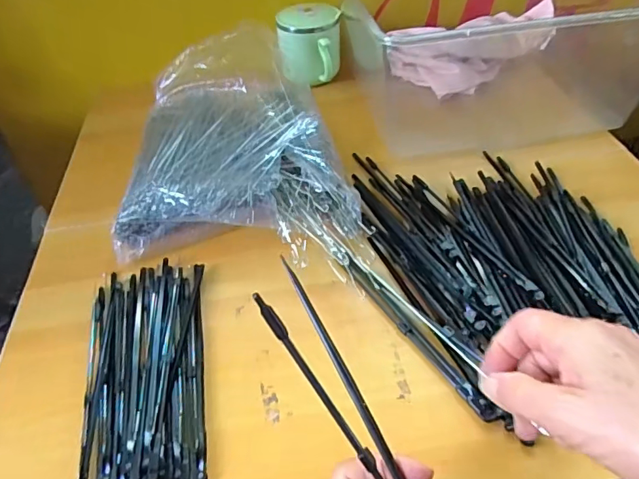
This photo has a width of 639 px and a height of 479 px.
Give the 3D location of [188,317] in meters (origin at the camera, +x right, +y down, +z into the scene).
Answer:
(-0.103, 0.062, 0.379)

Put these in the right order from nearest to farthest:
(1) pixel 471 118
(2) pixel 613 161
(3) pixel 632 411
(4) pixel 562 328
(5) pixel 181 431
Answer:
(3) pixel 632 411
(4) pixel 562 328
(5) pixel 181 431
(2) pixel 613 161
(1) pixel 471 118

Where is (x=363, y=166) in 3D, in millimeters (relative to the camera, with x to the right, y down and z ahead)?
(46, -76, 499)

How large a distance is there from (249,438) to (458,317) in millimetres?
168

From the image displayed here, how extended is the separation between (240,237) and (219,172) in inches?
2.49

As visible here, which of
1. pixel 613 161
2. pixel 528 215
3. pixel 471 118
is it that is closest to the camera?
pixel 528 215

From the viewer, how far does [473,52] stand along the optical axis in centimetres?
60.6

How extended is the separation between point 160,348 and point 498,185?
33.1 centimetres

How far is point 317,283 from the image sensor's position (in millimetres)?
387

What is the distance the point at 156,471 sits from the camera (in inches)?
11.32

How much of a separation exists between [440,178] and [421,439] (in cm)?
25.2

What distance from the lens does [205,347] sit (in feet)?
1.19

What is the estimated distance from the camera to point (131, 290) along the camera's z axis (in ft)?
1.32

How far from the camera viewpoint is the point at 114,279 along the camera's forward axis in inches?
16.35

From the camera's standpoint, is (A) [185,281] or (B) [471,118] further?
(B) [471,118]

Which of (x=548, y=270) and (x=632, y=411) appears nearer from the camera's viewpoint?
(x=632, y=411)

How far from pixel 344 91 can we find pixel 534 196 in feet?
0.91

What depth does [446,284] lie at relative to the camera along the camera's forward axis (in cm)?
36.9

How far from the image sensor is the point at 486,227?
412mm

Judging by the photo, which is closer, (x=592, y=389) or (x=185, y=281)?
(x=592, y=389)

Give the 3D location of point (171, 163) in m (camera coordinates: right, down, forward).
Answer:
(-0.137, -0.070, 0.446)

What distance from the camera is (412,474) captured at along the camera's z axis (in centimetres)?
24.2

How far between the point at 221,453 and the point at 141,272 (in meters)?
0.18
